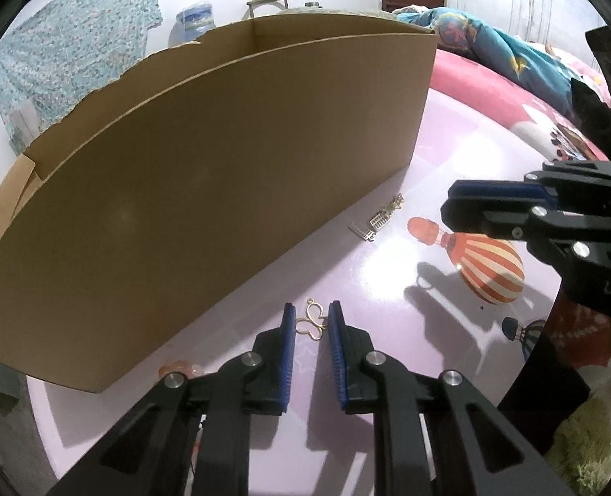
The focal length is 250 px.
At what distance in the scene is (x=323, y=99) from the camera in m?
0.084

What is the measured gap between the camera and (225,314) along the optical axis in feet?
0.431

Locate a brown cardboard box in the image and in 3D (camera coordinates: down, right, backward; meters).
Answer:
[210, 189], at (-0.020, -0.033, -0.081)

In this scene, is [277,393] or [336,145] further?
[336,145]

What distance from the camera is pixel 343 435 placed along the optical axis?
0.305 feet

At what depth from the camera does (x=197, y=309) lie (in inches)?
4.91

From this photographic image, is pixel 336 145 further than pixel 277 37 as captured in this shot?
No

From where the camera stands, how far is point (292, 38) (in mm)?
176

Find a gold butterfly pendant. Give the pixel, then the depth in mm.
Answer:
(311,324), 125 mm

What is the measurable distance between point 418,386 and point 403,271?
7.9cm

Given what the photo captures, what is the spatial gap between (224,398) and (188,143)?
0.243ft

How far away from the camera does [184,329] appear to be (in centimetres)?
12.7

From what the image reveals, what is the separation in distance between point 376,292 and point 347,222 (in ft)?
0.164

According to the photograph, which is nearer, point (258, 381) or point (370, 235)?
point (258, 381)

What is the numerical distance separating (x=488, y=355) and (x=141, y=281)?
6.87 inches

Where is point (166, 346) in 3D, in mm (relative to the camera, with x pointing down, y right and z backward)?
(57, -81, -122)

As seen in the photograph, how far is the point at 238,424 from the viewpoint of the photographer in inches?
2.03

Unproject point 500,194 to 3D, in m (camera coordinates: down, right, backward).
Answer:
(-0.024, 0.087, -0.085)

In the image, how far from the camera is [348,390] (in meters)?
0.067
